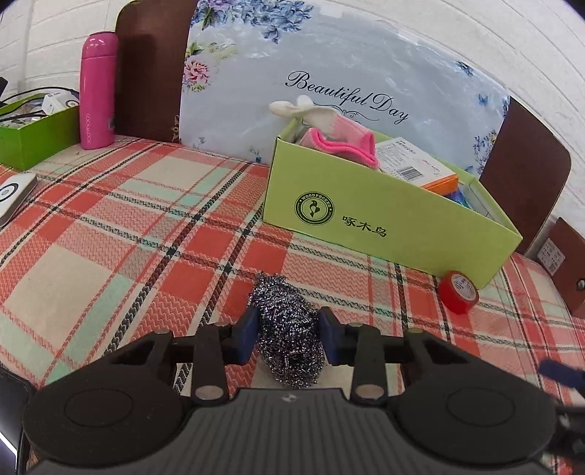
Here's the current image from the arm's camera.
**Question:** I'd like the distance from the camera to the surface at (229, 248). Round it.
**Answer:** 0.23m.

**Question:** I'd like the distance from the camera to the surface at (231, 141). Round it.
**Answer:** 0.39m.

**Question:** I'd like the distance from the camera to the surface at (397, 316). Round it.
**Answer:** 0.21m.

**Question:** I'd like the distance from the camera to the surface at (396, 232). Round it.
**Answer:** 0.25m.

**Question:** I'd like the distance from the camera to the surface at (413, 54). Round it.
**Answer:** 0.27m.

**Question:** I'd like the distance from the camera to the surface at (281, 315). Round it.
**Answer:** 0.14m.

